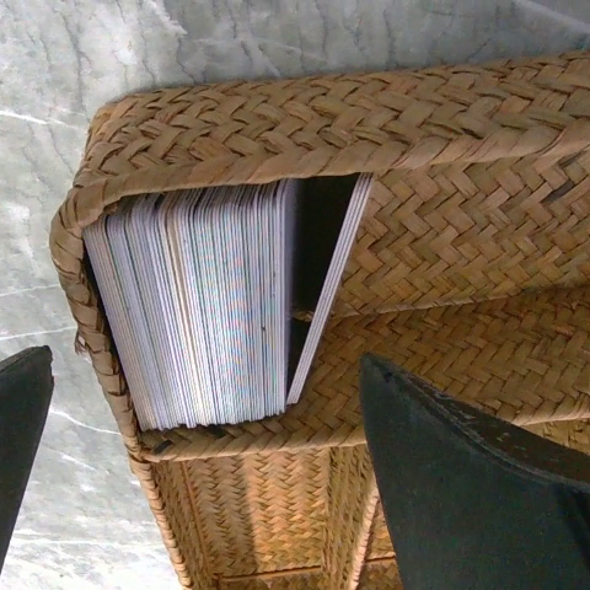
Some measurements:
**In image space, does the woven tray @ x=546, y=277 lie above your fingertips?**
yes

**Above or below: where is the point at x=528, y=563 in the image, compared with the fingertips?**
below

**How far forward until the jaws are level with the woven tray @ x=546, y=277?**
0.062 m

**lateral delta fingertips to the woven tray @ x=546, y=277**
right 0.136 m

